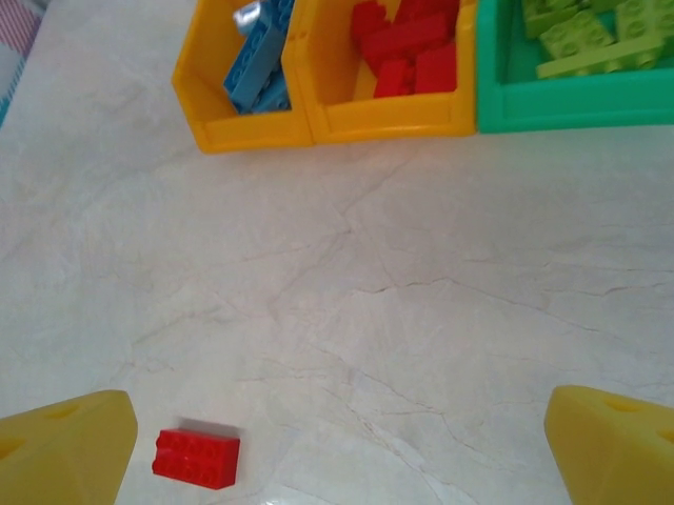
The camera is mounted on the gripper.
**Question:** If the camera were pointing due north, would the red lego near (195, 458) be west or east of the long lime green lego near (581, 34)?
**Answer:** west

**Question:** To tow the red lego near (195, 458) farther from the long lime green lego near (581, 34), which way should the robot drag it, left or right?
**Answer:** left

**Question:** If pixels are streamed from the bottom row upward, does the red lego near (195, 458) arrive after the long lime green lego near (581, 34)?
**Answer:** no

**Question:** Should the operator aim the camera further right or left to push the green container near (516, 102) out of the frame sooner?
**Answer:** left

